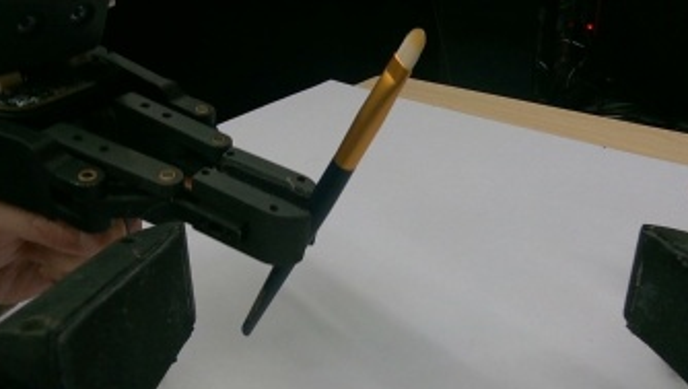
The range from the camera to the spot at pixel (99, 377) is 6.0 cm.
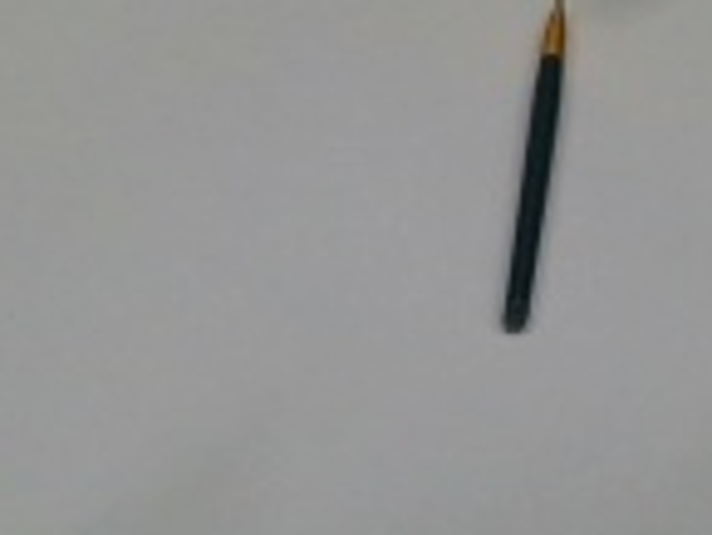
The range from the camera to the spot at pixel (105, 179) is 28.0 cm.
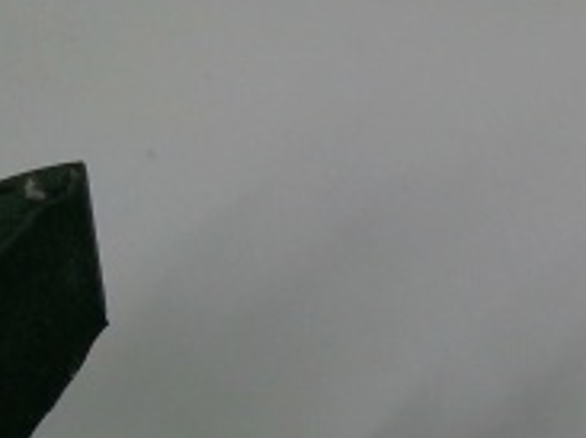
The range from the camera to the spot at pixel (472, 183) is 18.6 cm.
